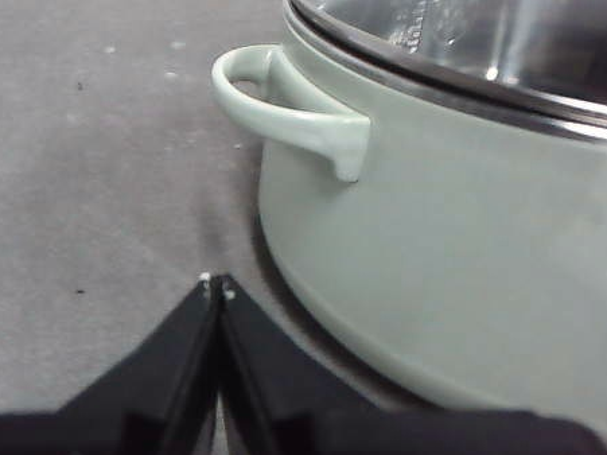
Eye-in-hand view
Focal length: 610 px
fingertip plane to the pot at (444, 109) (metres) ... 0.06
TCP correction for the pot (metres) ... right: 0.07, then up: 0.03
